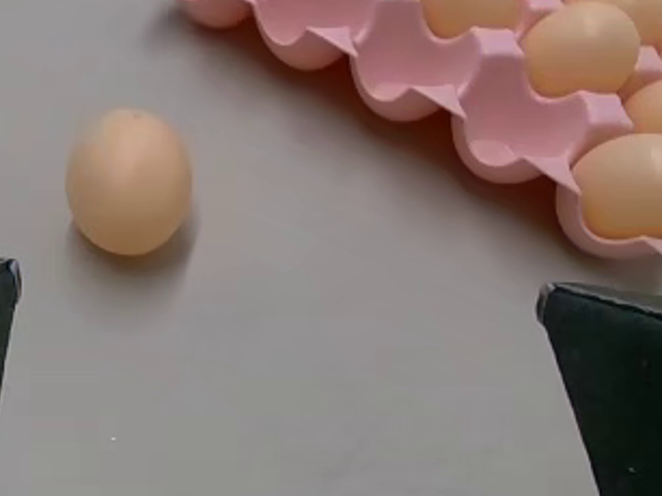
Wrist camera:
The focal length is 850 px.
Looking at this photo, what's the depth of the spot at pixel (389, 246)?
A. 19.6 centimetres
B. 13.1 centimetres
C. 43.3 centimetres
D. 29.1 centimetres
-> D
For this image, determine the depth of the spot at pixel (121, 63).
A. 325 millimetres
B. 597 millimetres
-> A
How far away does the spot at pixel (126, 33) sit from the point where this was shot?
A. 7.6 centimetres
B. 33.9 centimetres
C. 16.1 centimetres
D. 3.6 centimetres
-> B
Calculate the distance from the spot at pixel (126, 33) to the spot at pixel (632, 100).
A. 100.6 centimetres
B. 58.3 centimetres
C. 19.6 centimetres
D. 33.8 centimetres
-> C
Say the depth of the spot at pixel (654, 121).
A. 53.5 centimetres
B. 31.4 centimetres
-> B
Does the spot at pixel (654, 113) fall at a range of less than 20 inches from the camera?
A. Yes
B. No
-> A
